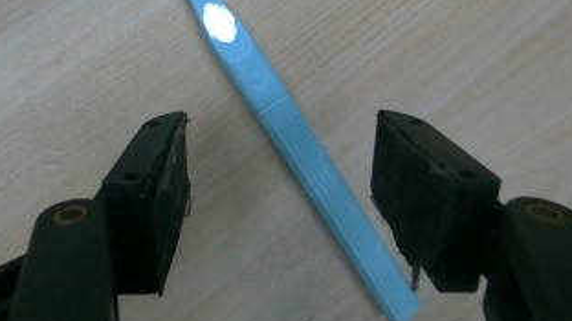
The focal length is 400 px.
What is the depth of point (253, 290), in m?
0.131
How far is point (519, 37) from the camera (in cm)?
14.6
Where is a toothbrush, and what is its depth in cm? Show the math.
Position in the image: (259, 83)
Edge pixels: (252, 110), (285, 87)
Size in pixels = sqrt((285 - 252)**2 + (110 - 87)**2) = 40 px
True size ~ 1.3 cm
Distance from the camera = focal length * true size / size in pixels = 400 * 1.3 / 40 = 13.0 cm
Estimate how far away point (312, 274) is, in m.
0.134
